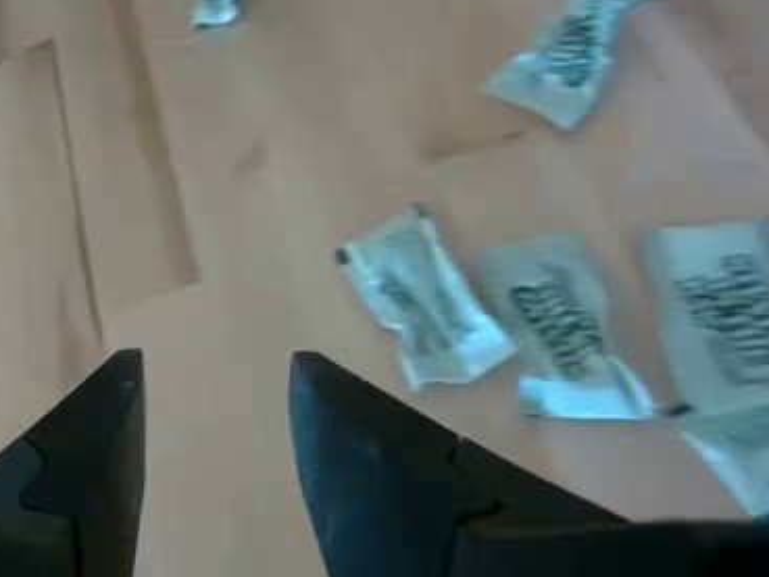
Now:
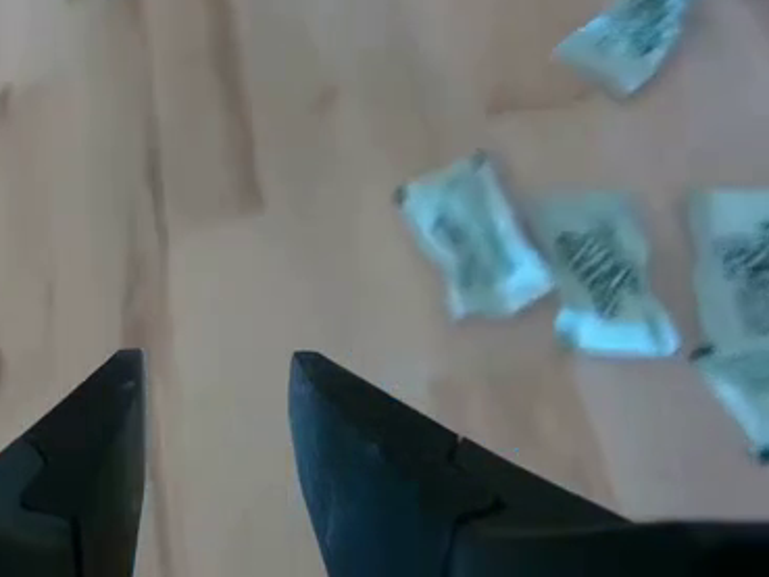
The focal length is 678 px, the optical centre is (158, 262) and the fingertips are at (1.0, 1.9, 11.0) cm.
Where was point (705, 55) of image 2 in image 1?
[641, 83]
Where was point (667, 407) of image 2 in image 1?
[651, 473]
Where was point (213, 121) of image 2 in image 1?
[140, 188]
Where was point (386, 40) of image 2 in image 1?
[312, 91]
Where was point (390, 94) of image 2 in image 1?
[321, 147]
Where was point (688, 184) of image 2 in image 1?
[640, 223]
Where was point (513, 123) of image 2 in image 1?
[450, 169]
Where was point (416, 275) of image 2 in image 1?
[366, 343]
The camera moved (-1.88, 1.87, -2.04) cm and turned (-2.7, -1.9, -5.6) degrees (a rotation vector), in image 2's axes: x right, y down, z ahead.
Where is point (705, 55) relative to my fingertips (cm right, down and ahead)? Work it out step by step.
Match in image 1: (641, 83)
Lens distortion: small
Without the rotation = (641, 83) rotated by (2.7, 1.9, 5.6) degrees = (699, 95)
Parallax in y = 95 - 55 = 40 px
Pixels from centre = 95 - 262 = -167 px
Depth = (focal length * move down - pixels from centre * move ahead) / parallax = (678 * 1.87 - (-167) * (-2.04)) / 40 = (1267.86 - 340.68) / 40 = 927.18 / 40 = 23.2 cm
Right of the camera ≈ 19.0 cm
Down from the camera ≈ -7.2 cm
Offset = (right, down, depth) - fingertips = (19.0, -7.2, 23.2) - (1.0, 1.9, 11.0) = (18.0, -9.1, 12.2) cm
Would closing now pinch that exact spot? no
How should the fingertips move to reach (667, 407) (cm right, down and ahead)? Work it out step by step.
Match in image 1: (651, 473)
Lens distortion: small
Without the rotation = (651, 473) rotated by (2.7, 1.9, 5.6) degrees = (656, 491)
Parallax in y = 491 - 407 = 84 px
Pixels from centre = 491 - 262 = 229 px
Depth = (focal length * move down - pixels from centre * move ahead) / parallax = (678 * 1.87 - 229 * (-2.04)) / 84 = (1267.86 - (-467.16)) / 84 = 1735.02 / 84 = 20.7 cm
Right of the camera ≈ 15.8 cm
Down from the camera ≈ 4.5 cm
Offset = (right, down, depth) - fingertips = (15.8, 4.5, 20.7) - (1.0, 1.9, 11.0) = (14.8, 2.6, 9.7) cm
Would closing now pinch that exact spot? no
